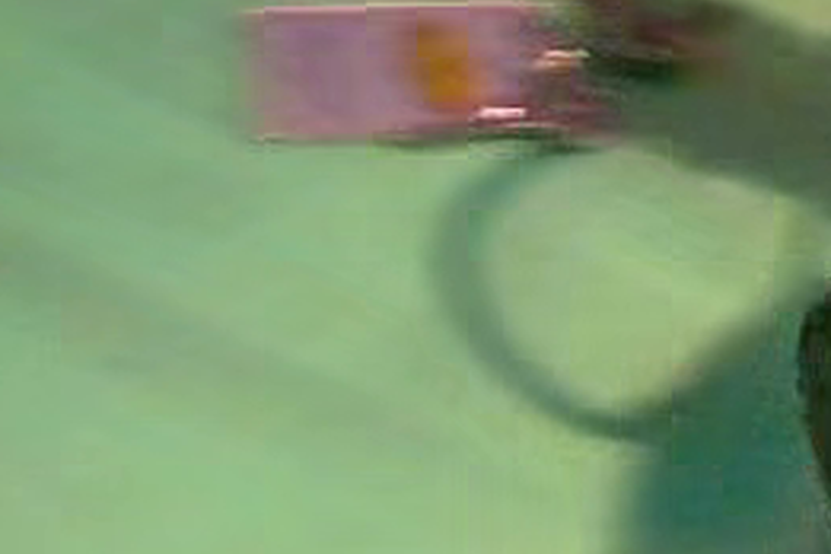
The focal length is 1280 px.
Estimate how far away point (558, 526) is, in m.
0.250
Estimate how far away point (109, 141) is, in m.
0.312
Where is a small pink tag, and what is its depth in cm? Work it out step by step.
Pixel: (351, 68)
Endpoints: (254, 75), (534, 67)
Apparent span = √((534 − 254)² + (75 − 67)²) = 280 px
True span ≈ 7.7 cm
Distance = focal length × true span / apparent span = 1280 × 7.7 / 280 = 35.2 cm
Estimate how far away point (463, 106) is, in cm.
33.5
